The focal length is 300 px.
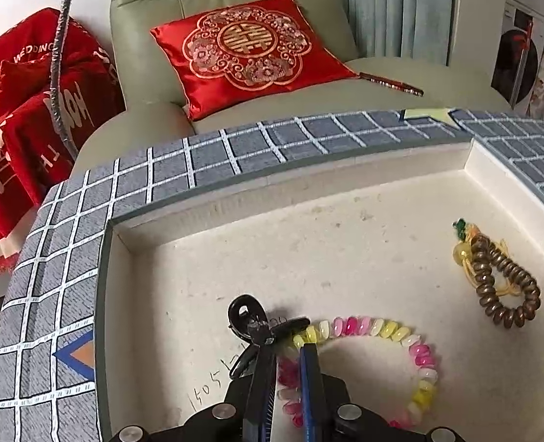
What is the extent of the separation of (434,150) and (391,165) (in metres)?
0.042

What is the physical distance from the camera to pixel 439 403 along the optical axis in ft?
0.336

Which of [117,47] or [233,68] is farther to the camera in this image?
[117,47]

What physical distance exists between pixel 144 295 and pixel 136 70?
33.03 inches

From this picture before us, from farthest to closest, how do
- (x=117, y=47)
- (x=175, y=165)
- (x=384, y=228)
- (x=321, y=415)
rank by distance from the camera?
1. (x=117, y=47)
2. (x=175, y=165)
3. (x=384, y=228)
4. (x=321, y=415)

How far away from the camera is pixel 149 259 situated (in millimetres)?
185

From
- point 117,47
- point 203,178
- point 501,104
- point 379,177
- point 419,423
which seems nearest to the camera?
point 419,423

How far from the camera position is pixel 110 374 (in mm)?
107

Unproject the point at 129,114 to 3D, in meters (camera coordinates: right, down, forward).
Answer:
(-0.315, -0.250, 0.592)

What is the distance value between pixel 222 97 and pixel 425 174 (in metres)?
0.518

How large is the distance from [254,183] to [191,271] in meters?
0.066

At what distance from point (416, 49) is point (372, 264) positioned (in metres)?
0.952

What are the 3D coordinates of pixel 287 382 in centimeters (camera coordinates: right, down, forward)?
(0.6, 6.9, 11.5)

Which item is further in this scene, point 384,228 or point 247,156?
point 247,156

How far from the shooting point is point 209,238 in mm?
193

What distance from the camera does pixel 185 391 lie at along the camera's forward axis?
0.397 ft

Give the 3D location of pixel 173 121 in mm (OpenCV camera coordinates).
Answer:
(-206, -215, 588)

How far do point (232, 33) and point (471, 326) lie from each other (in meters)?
0.769

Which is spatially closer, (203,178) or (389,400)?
(389,400)

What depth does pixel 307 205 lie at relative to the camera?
0.205m

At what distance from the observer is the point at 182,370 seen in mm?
129

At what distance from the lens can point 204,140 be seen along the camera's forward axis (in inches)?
11.82

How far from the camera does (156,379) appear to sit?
0.415ft
